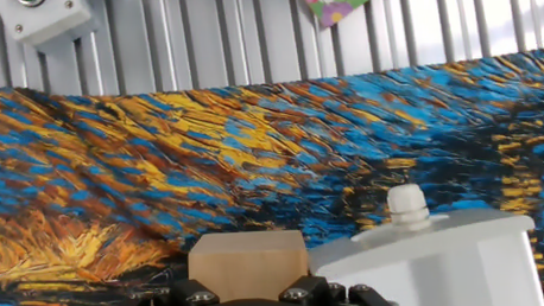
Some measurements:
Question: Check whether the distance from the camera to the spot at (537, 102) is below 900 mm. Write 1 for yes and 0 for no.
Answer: 1

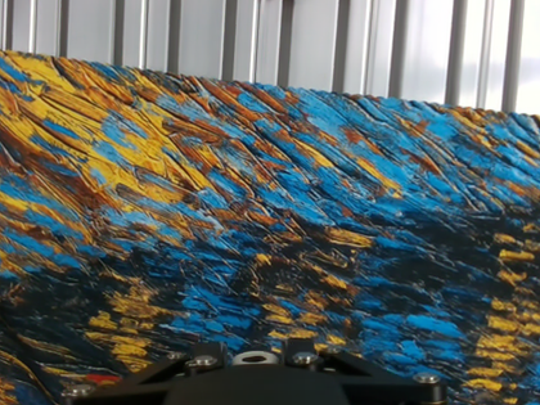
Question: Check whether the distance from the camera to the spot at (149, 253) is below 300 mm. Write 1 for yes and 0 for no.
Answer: 0

